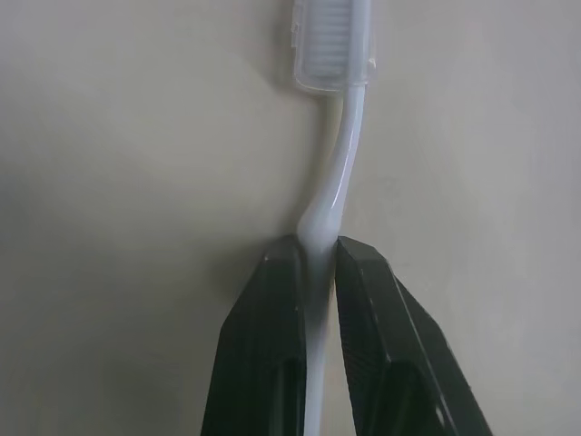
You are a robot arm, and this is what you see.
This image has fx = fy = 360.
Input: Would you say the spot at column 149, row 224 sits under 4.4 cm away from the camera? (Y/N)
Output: N
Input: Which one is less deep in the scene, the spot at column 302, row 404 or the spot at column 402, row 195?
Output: The spot at column 302, row 404
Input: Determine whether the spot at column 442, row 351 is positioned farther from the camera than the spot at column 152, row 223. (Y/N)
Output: N
